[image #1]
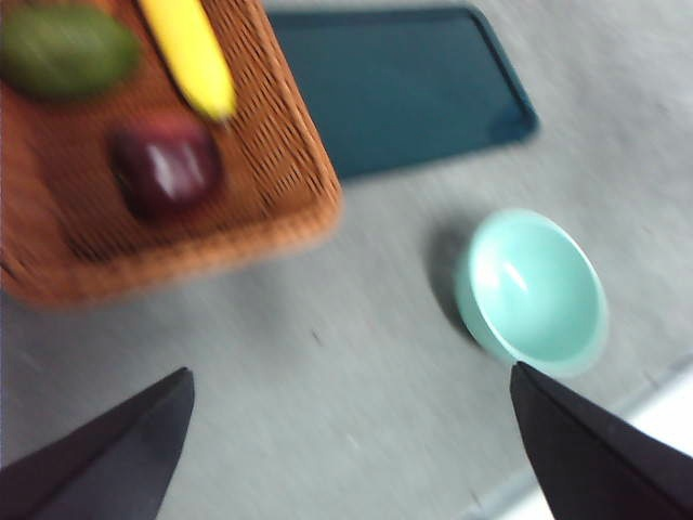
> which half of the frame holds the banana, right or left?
Left.
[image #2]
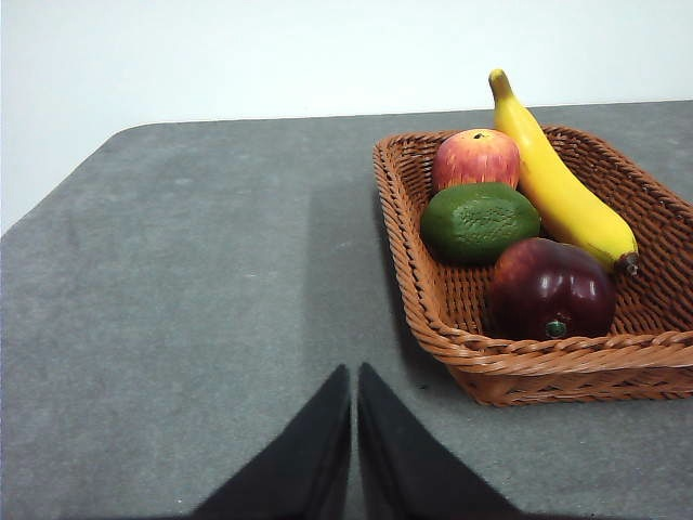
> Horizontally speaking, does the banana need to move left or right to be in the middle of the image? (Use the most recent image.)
Left.
